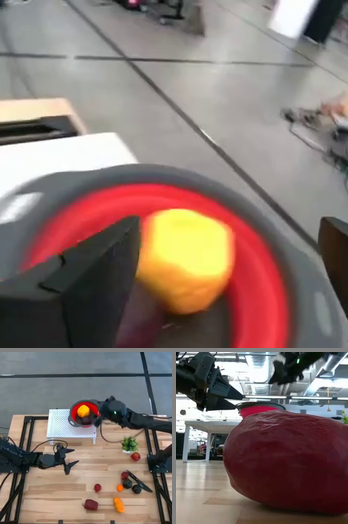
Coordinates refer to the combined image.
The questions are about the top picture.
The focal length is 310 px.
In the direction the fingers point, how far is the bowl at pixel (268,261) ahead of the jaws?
11.4 cm
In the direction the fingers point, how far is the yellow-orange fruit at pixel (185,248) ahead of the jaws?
9.0 cm
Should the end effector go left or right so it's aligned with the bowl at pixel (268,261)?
right
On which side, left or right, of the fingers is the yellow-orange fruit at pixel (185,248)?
left
